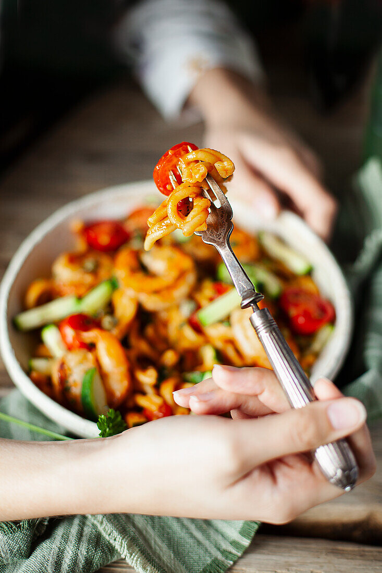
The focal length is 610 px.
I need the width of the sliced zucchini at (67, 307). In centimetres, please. Roughly 1.3 centimetres
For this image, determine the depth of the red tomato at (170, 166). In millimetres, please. Roughly 306 millimetres
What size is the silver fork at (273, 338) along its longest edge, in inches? Roughly 6.3 inches
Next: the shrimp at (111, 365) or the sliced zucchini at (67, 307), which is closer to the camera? The shrimp
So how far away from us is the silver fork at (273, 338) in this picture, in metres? Roughly 0.272 metres
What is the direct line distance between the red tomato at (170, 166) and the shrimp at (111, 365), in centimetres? Roughly 12.7 centimetres
